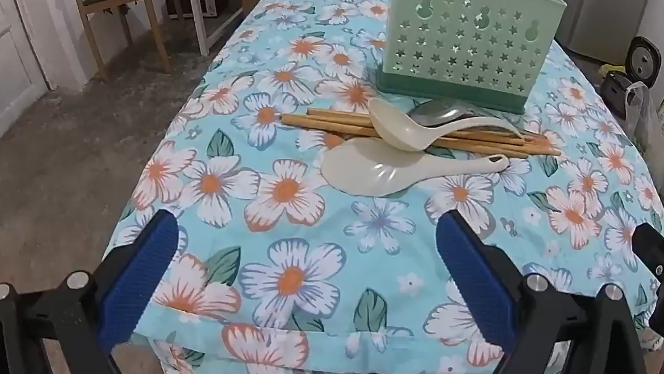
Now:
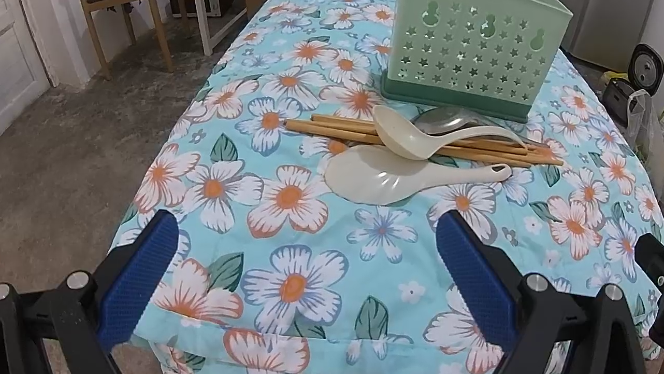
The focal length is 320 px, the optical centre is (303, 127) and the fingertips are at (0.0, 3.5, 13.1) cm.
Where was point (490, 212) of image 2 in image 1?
[488, 203]
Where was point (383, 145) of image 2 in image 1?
[380, 137]
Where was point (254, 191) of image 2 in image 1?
[250, 186]
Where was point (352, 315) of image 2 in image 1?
[350, 308]
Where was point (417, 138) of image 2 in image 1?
[413, 130]
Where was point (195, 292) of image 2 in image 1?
[193, 287]
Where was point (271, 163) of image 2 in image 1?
[267, 157]
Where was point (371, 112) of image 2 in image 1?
[366, 106]
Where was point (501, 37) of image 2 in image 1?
[496, 28]
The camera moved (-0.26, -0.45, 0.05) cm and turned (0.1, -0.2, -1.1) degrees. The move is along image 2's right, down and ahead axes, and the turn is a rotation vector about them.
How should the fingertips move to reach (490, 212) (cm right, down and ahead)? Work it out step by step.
Same point in image 1: (488, 203)
Lens distortion: too large to triangulate
Depth ≈ 22.0 cm
Right of the camera ≈ 15.1 cm
Down from the camera ≈ 6.9 cm
From the fingertips = (right, down, depth) - fingertips = (15.1, 6.9, 22.0) - (0.0, 3.5, 13.1) = (15.1, 3.4, 8.9) cm
If I closed now, would that point be between the fingertips? no
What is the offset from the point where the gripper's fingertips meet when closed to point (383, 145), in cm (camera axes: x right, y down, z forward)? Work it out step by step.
Same point in image 1: (380, 137)
Lens distortion: small
With the camera's turn undone = (380, 137) rotated by (-0.1, 0.2, 1.1) degrees = (381, 139)
Disparity in y = 139 - 145 = -6 px, too small to triangulate
Depth ≈ 27.3 cm
Right of the camera ≈ 7.0 cm
Down from the camera ≈ 1.6 cm
From the fingertips = (right, down, depth) - fingertips = (7.0, 1.6, 27.3) - (0.0, 3.5, 13.1) = (7.0, -1.9, 14.2) cm
If I closed now, would that point be between the fingertips? no
